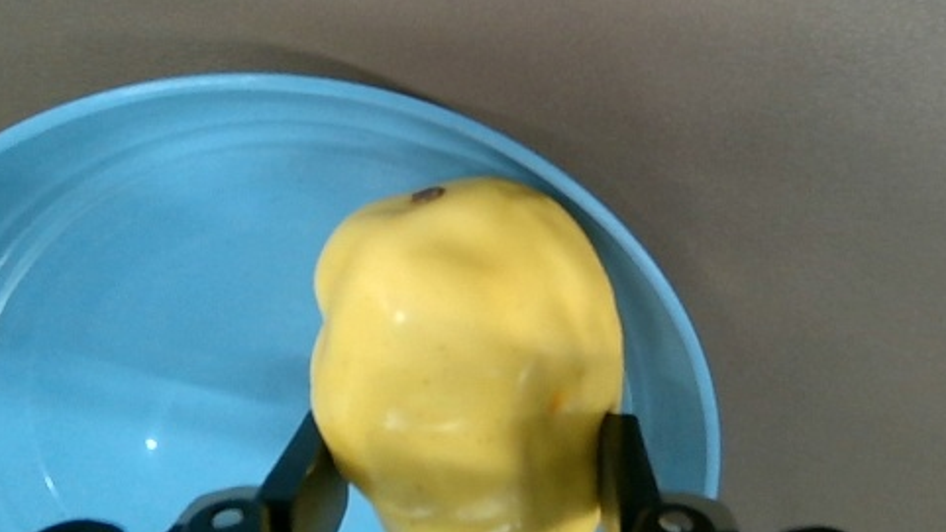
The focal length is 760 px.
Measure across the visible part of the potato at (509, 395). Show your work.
Real size: about 5.9 cm
Edges: (311, 395), (621, 395)
Size in the image = 621 - 311 = 310 px
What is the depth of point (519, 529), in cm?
13.6
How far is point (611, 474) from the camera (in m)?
0.132
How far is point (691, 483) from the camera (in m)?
0.182
